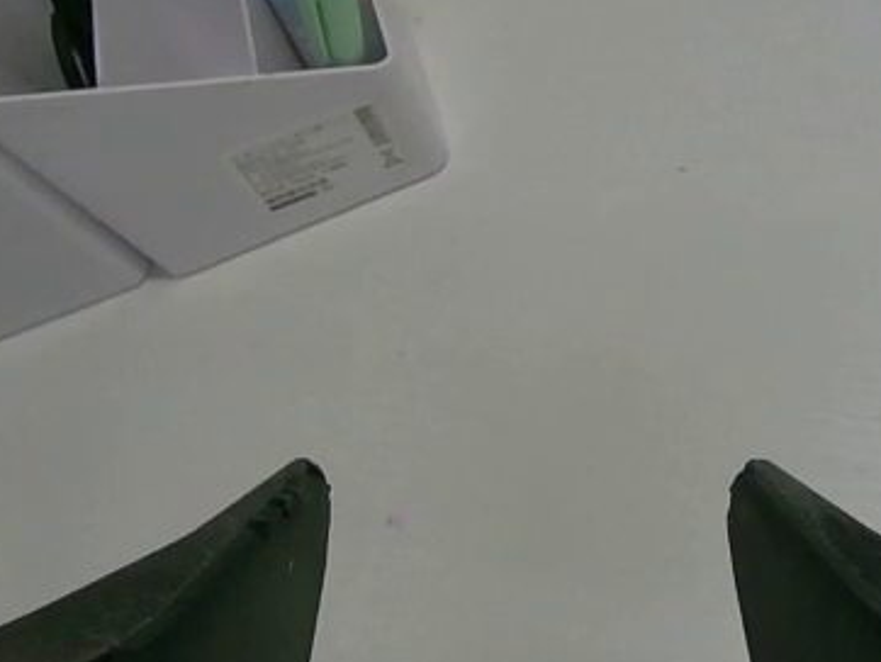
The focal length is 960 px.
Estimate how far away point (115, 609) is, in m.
0.088
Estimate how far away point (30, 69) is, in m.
0.380
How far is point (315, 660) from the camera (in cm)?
34.6
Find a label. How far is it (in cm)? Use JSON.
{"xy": [293, 169], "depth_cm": 39.9}
